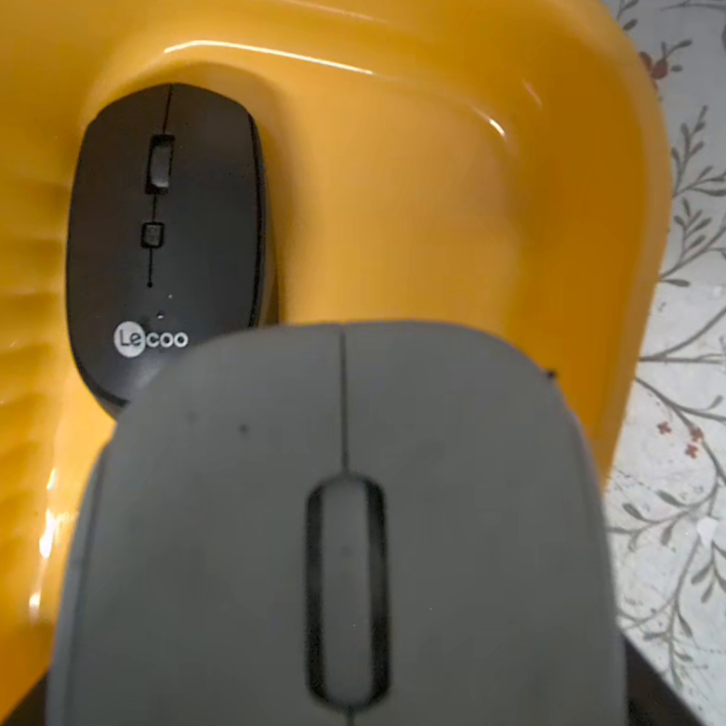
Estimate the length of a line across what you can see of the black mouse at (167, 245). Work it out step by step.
Actual size ≈ 5.7 cm
Endpoints: (67, 255), (268, 237)
Size in pixels = sqrt((268 - 67)^2 + (255 - 237)^2) = 202 px
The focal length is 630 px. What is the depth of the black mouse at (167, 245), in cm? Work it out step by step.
Distance from the camera = focal length * actual size / size in pixels = 630 * 5.7 / 202 = 17.8 cm
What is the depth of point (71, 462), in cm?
20.7
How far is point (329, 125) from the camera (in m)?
0.193
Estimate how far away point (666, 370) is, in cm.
19.6
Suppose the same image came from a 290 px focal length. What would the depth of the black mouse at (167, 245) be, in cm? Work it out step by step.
Distance from the camera = focal length * actual size / size in pixels = 290 * 5.7 / 202 = 8.2 cm
